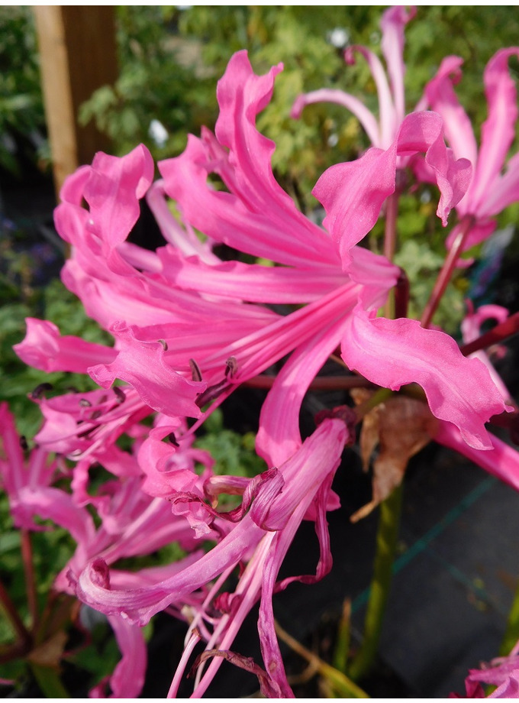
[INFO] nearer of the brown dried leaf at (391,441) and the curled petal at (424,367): The curled petal.
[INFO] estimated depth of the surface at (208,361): 14 centimeters.
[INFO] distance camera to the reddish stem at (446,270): 17 centimeters.
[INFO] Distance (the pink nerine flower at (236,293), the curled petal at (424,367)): 4 centimeters.
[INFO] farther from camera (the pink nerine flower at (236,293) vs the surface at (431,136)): The pink nerine flower at (236,293).
